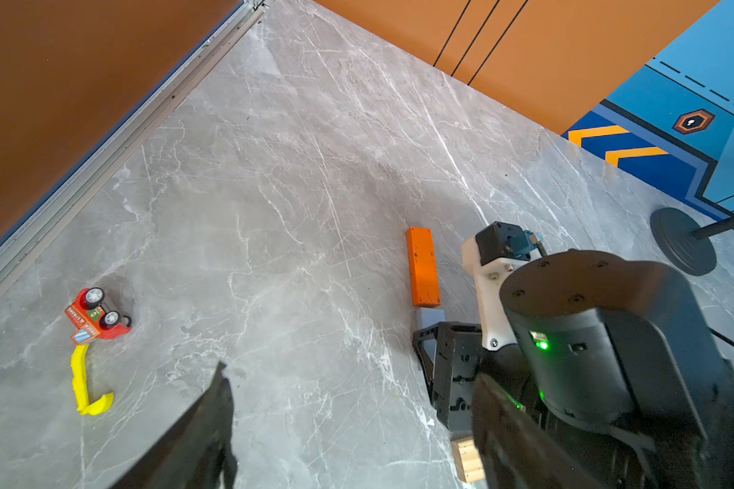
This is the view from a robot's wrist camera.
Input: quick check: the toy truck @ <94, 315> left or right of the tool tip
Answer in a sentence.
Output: I'm going with left.
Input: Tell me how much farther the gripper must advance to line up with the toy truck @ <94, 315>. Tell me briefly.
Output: 5.0 inches more.
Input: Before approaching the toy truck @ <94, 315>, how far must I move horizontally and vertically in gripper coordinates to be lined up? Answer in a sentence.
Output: Move the gripper 8.1 inches to the left and 3.5 inches down.
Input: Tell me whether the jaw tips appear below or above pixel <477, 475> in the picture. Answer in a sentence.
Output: In the picture, the jaw tips are above pixel <477, 475>.
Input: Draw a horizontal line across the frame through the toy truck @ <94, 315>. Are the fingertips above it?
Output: No.
